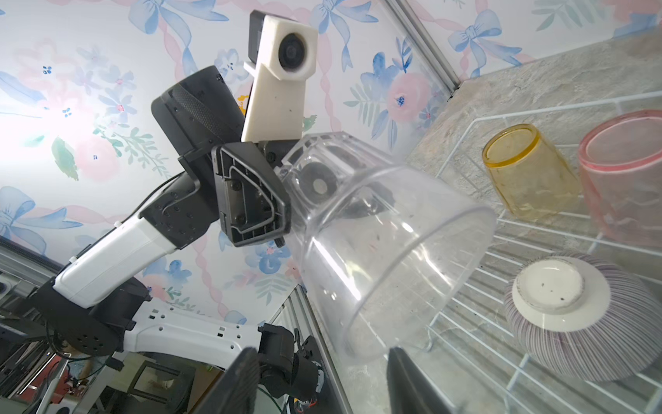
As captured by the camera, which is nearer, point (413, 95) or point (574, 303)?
point (574, 303)

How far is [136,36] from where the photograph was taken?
0.533m

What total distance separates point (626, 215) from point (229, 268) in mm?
727

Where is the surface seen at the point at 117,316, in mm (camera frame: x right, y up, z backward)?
(-308, -149, -363)

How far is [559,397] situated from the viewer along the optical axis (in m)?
0.253

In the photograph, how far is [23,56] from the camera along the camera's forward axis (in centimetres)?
48.2

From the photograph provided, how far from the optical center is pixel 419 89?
785 mm

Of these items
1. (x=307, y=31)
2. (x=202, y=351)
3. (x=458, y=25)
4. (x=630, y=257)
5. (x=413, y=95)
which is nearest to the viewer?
(x=307, y=31)

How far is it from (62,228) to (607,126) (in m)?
0.925

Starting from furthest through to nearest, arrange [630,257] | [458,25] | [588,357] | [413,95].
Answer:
[413,95]
[458,25]
[630,257]
[588,357]

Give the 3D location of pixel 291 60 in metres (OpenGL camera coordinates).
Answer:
(-0.028, 0.094, -0.180)

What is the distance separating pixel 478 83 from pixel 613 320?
60.9 centimetres

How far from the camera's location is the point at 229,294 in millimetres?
718

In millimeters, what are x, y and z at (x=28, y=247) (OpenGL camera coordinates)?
(-676, -85, -555)

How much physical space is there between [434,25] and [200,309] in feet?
3.087

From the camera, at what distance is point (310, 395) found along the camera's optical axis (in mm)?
459

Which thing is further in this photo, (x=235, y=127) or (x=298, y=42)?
(x=235, y=127)

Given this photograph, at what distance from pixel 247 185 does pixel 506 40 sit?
706 mm

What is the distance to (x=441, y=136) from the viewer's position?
2.182 feet

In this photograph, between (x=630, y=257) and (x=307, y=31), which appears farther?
(x=630, y=257)

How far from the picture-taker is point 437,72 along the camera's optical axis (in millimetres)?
778

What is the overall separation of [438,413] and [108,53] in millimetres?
745

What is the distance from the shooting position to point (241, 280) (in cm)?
72.1
